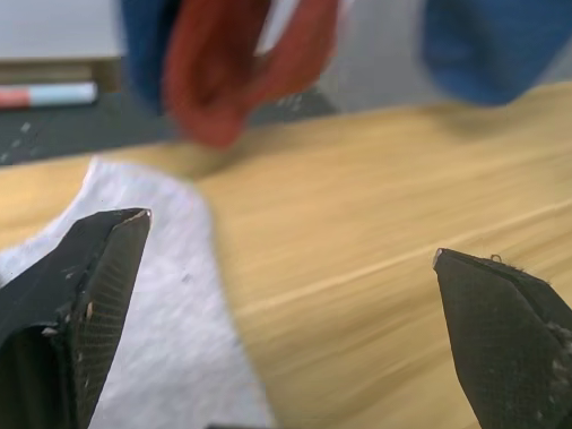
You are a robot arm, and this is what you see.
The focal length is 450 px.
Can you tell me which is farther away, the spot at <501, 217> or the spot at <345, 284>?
The spot at <501, 217>.
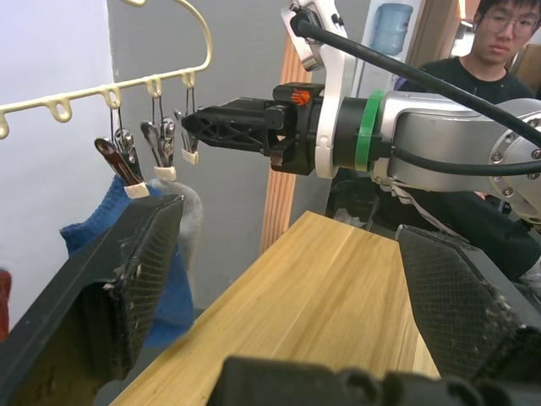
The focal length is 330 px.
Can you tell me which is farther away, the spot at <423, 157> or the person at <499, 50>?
The person at <499, 50>.
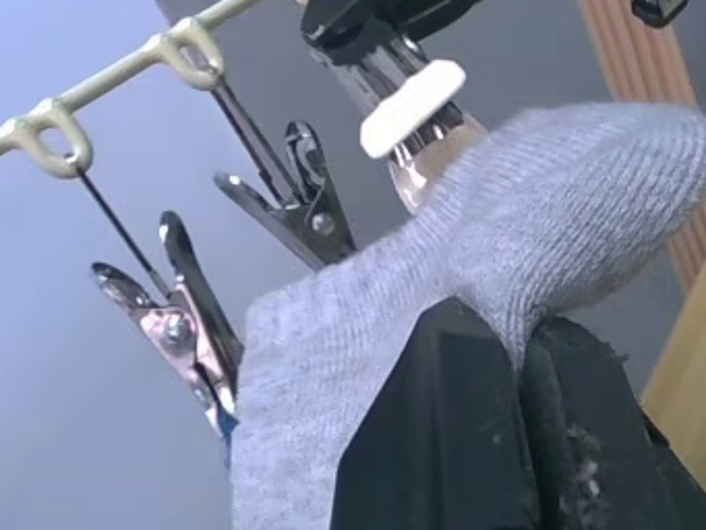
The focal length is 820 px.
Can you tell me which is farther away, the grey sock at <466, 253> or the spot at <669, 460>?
The grey sock at <466, 253>.
